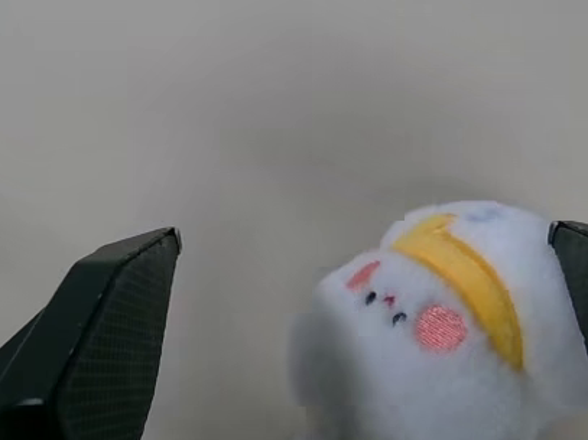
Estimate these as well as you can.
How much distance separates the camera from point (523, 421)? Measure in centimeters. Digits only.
10.8
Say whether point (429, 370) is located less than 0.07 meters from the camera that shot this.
nope
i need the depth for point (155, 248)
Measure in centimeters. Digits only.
9.2
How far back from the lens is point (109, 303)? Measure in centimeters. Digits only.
7.3
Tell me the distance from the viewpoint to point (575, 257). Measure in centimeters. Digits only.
9.5
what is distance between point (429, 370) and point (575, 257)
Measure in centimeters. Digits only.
3.2
